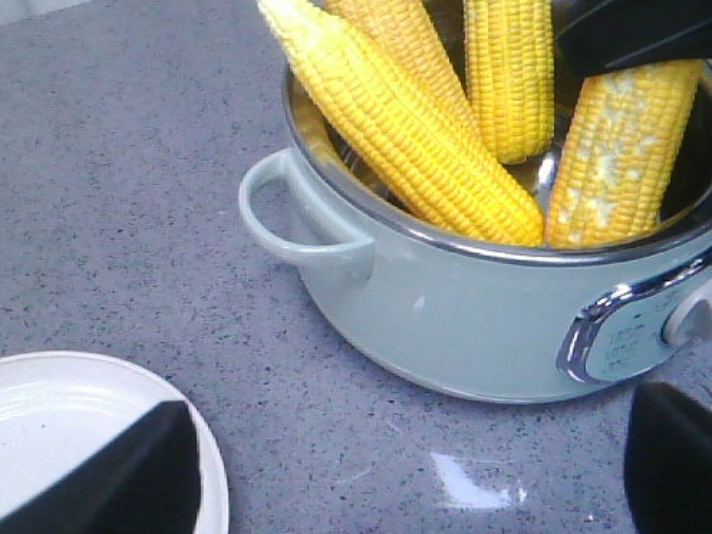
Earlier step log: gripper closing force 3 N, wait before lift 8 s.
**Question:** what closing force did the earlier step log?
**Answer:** The logged closing force was 3 N.

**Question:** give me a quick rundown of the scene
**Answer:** A pale green-grey cooker pot with a shiny rim holds several yellow corn cobs. It sits on a grey counter, with part of a white plate at the lower left. Dark gripper parts show at the edges of the view.

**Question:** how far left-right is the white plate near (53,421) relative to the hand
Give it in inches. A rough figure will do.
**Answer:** left by 7

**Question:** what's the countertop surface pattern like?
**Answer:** Fine dark and light speckles

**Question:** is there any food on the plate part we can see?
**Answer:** No, it looks empty.

